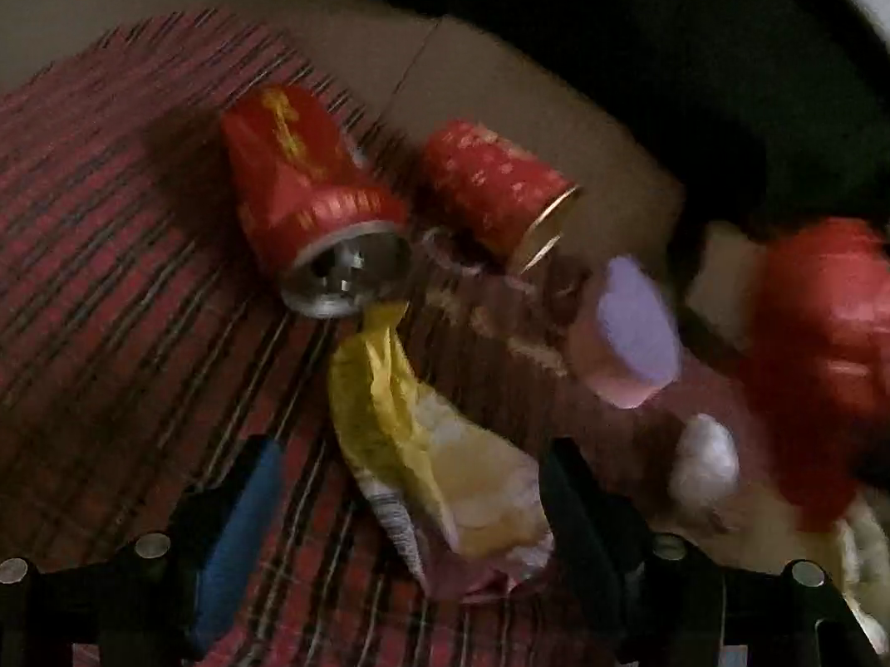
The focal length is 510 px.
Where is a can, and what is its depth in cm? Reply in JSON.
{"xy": [326, 230], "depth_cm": 16.1}
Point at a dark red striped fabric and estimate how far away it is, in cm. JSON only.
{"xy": [35, 335], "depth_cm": 13.7}
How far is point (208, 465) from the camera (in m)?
0.144
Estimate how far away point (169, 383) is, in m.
0.154
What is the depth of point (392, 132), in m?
0.330
